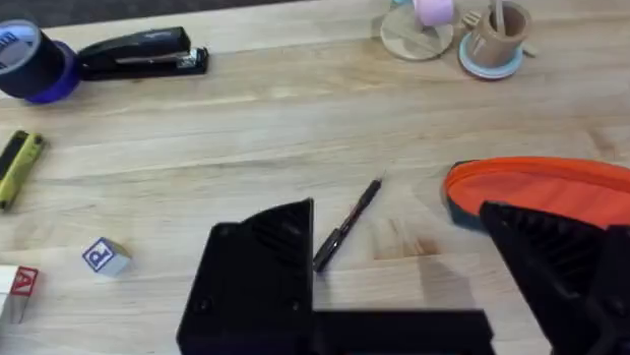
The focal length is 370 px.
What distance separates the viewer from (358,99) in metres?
0.496

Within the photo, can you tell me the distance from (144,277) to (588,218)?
0.464 metres

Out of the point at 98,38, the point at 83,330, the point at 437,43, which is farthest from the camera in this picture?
the point at 98,38

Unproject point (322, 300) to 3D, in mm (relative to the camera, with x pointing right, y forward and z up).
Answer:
(8, 399, -133)

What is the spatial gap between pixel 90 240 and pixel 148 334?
138 millimetres

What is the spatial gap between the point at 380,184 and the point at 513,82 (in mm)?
232

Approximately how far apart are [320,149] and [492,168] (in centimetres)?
20.1

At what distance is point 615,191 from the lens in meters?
0.336

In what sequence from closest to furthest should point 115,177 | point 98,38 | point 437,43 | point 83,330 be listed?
point 83,330, point 115,177, point 437,43, point 98,38

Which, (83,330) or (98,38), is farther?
(98,38)

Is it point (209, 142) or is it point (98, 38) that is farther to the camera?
point (98, 38)

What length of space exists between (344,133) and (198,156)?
19.1 centimetres

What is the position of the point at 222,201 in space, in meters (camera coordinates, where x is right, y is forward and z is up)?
(-0.114, 0.452, -0.030)

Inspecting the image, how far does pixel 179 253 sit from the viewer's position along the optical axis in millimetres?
430

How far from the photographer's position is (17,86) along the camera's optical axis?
48.9cm

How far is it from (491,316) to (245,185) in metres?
0.309

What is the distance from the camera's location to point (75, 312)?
41.2cm

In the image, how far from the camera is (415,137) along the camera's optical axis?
1.531 feet

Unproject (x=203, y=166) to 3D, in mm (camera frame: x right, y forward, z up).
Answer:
(-142, 473, 14)

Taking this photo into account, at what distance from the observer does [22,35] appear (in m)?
0.509

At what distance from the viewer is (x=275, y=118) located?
0.493m

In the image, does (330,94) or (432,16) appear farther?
(330,94)

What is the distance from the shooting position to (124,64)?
1.726 ft
